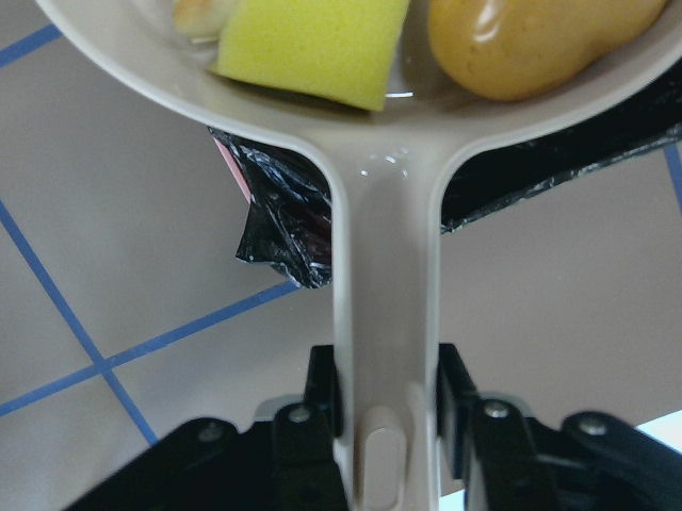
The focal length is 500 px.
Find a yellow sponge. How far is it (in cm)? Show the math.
Position in the image: (327, 48)
Opposite edges: (229, 18), (392, 56)
Size in pixels = √((392 - 229)² + (56 - 18)²) = 167 px
Real size ≈ 5.3 cm
Depth = focal length × real size / size in pixels = 500 × 5.3 / 167 = 15.9 cm
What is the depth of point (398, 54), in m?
0.187
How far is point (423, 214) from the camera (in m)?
0.145
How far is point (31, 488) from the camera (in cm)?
44.8
